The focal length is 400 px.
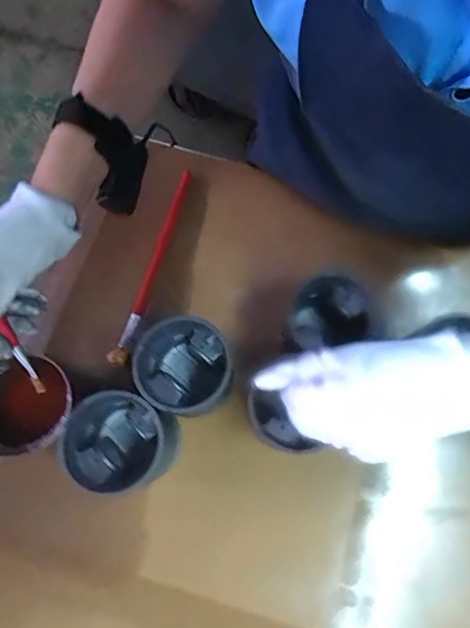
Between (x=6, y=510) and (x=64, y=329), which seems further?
(x=64, y=329)

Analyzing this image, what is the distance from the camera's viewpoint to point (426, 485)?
434mm

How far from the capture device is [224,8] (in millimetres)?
383

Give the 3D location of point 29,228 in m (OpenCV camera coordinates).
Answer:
(-0.156, -0.064, 0.319)

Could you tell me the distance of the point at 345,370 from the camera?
0.914 ft

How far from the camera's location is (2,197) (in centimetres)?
206.0

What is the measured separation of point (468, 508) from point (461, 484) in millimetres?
25

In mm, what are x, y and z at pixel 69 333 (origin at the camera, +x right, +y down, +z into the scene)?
(-212, 27, 529)

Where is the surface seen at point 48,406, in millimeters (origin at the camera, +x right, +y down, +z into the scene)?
(-207, 105, 456)

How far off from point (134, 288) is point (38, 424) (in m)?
0.214

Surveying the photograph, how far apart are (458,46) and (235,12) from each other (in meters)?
0.271

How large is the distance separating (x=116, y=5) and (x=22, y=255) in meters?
0.216

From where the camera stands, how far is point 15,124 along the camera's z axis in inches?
79.84

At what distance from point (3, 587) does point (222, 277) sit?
1.391ft

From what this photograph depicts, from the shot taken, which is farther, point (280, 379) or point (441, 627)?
point (441, 627)

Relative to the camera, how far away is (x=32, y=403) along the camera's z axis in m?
0.452

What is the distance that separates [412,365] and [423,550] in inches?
10.88

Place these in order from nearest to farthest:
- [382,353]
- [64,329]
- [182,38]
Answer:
1. [382,353]
2. [182,38]
3. [64,329]

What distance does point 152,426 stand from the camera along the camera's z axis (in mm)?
374

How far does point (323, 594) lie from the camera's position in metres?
0.404

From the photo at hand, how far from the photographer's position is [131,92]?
380 mm

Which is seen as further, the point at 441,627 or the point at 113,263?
the point at 113,263

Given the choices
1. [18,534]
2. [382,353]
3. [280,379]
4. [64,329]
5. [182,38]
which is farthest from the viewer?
[64,329]
